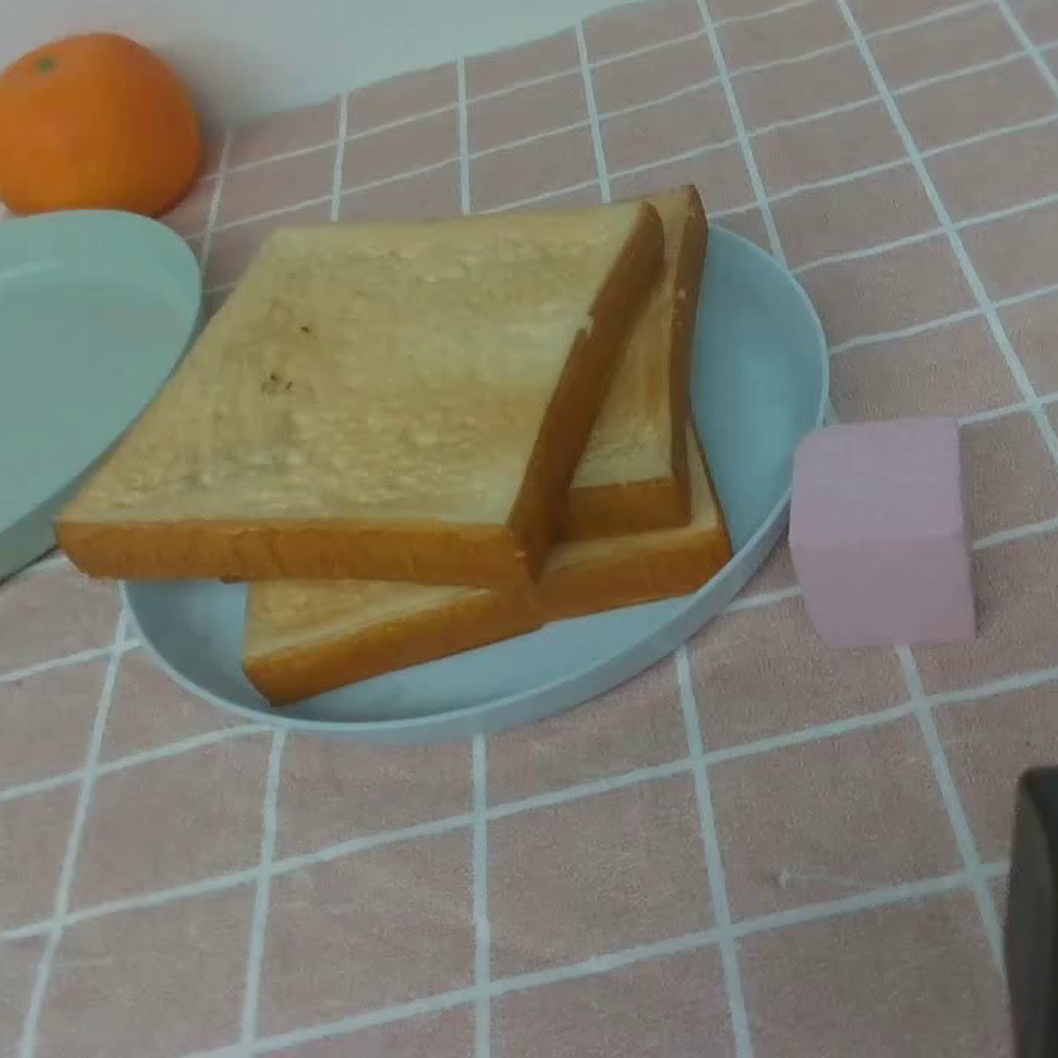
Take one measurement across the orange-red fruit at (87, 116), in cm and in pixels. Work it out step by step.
Real size ≈ 6.3 cm
Endpoints: (86, 207), (88, 34)
Size in pixels = √((88 − 86)² + (207 − 34)²) = 173 px
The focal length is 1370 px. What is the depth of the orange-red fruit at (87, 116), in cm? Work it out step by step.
Distance = focal length × real size ÷ size in pixels = 1370 × 6.3 ÷ 173 = 49.9 cm
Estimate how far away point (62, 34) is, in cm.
53.8
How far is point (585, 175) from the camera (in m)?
0.464
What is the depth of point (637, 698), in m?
0.304
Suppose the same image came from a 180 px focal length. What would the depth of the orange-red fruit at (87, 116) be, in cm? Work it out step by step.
Distance = focal length × real size ÷ size in pixels = 180 × 6.3 ÷ 173 = 6.6 cm
